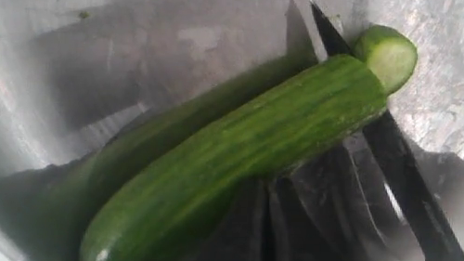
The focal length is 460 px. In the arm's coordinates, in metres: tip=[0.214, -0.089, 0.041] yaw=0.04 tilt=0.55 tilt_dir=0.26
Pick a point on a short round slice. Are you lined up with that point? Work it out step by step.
Short round slice: pixel (387, 55)
Spot straight below the gripper: (221, 173)
Offset right in the image: about 0.052 m
Offset up in the image: about 0.035 m
Image right, in the arm's axes = (cos(yaw), sin(yaw)) = (cos(0.04), sin(0.04)) = (0.999, 0.040)
Image up, in the arm's axes = (-sin(yaw), cos(yaw)) = (-0.040, 0.999)
Move = offset right * image right + offset up * image up = 0.052 * (0.999, 0.040) + 0.035 * (-0.040, 0.999) = (0.051, 0.037) m
Goal = tip + move = (0.214, -0.089) + (0.051, 0.037) = (0.265, -0.052) m
Length of the move = sqrt(0.051^2 + 0.037^2) = 0.063 m
Lined up (within 0.02 m)? 0.063 >= 0.02, so no
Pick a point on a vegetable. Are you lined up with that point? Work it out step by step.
Vegetable: pixel (242, 162)
Spot straight below the gripper: (221, 173)
Offset right in the image: about -0.007 m (as if seen from straight overhead; perspective puts the point's pixel right of the landing spot)
Offset up in the image: about 0.016 m
Image right, in the arm's axes = (cos(yaw), sin(yaw)) = (cos(0.04), sin(0.04)) = (0.999, 0.040)
Image up, in the arm's axes = (-sin(yaw), cos(yaw)) = (-0.040, 0.999)
Move = offset right * image right + offset up * image up = -0.007 * (0.999, 0.040) + 0.016 * (-0.040, 0.999) = (-0.008, 0.016) m
Goal = tip + move = (0.214, -0.089) + (-0.008, 0.016) = (0.206, -0.073) m
Length of the move = sqrt((-0.008)^2 + 0.016^2) = 0.018 m
Lined up (within 0.02 m)? 0.018 < 0.02, so yes
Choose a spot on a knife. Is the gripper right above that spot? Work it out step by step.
Knife: pixel (401, 165)
Spot straight below the gripper: (221, 173)
Offset right in the image: about 0.057 m
Offset up in the image: about -0.001 m
Image right, in the arm's axes = (cos(yaw), sin(yaw)) = (cos(0.04), sin(0.04)) = (0.999, 0.040)
Image up, in the arm's axes = (-sin(yaw), cos(yaw)) = (-0.040, 0.999)
Move = offset right * image right + offset up * image up = 0.057 * (0.999, 0.040) + (-0.001) * (-0.040, 0.999) = (0.057, 0.001) m
Goal = tip + move = (0.214, -0.089) + (0.057, 0.001) = (0.271, -0.088) m
Length of the move = sqrt(0.057^2 + 0.001^2) = 0.057 m
Lined up (within 0.02 m)? 0.057 >= 0.02, so no
